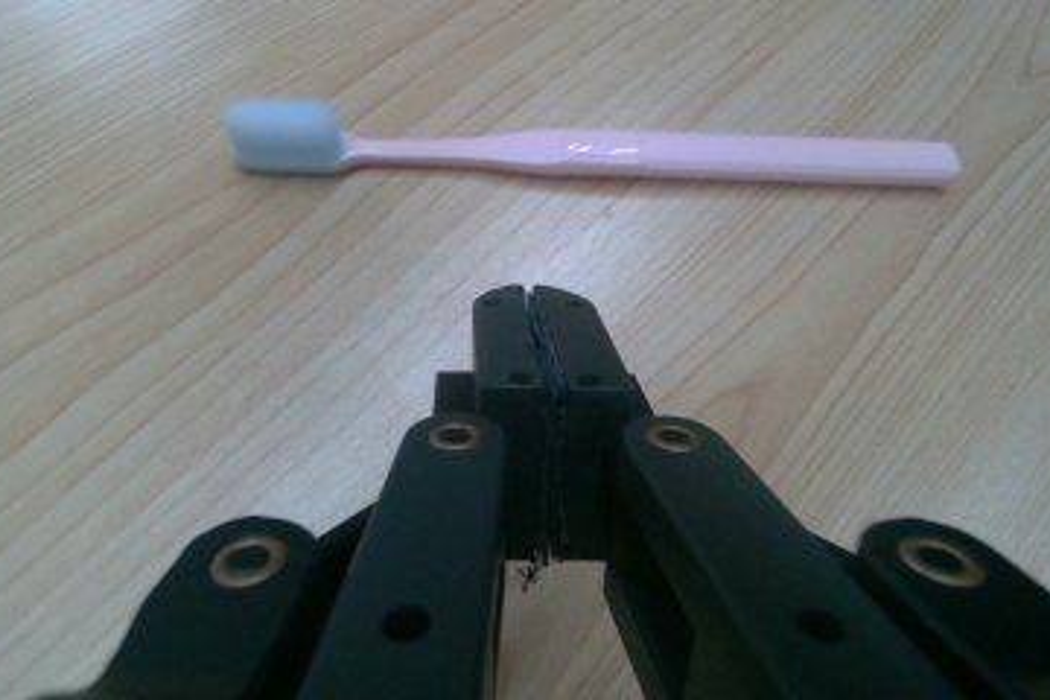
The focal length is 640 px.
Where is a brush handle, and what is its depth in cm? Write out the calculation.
Pixel: (686, 153)
Endpoints: (345, 145), (957, 164)
Apparent size = √((957 − 345)² + (164 − 145)²) = 612 px
True size ≈ 16.1 cm
Distance = focal length × true size / apparent size = 640 × 16.1 / 612 = 16.8 cm
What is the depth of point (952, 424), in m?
0.143
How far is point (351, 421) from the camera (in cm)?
13.8
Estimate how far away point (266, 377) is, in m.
0.141
